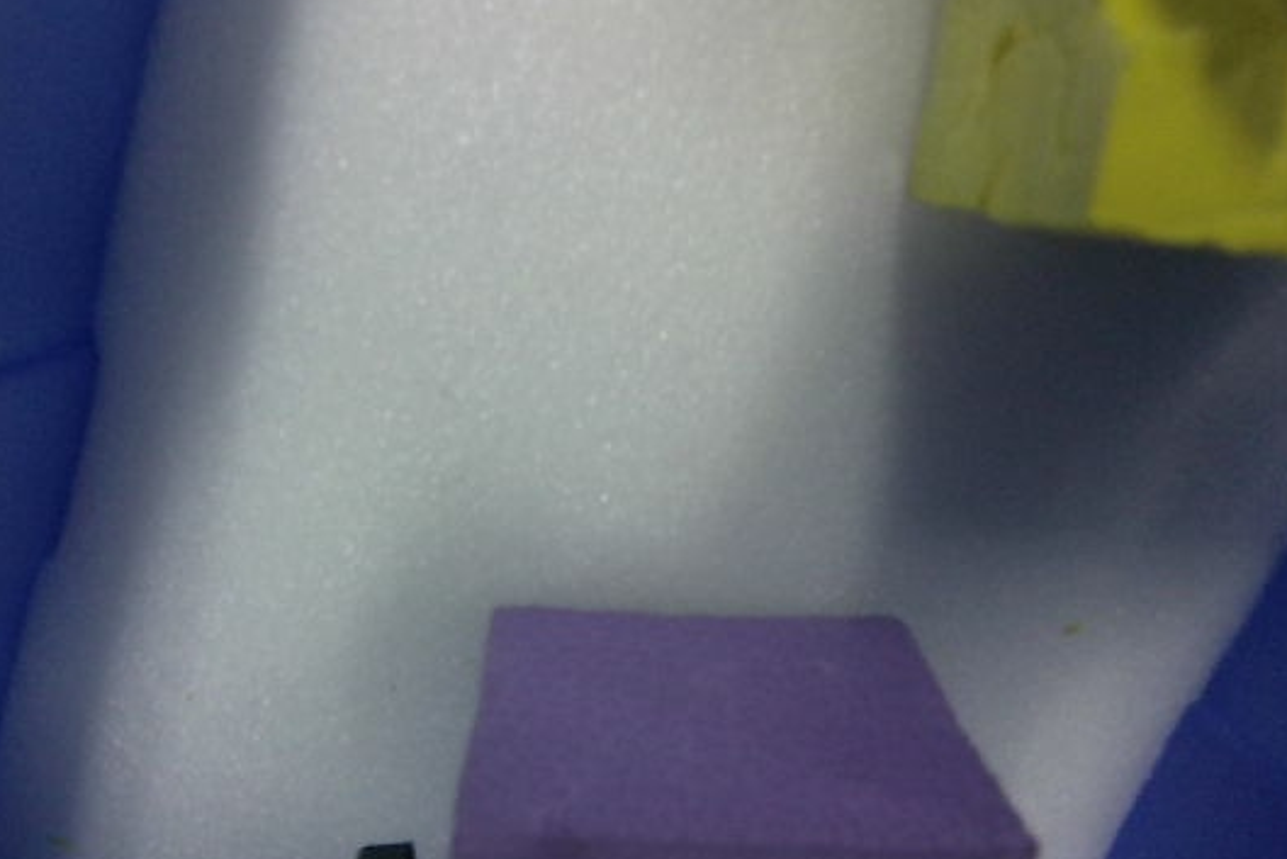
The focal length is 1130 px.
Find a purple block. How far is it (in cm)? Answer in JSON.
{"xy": [731, 840], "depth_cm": 11.2}
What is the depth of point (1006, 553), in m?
0.17
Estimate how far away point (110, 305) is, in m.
0.16
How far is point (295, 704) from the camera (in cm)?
17.3
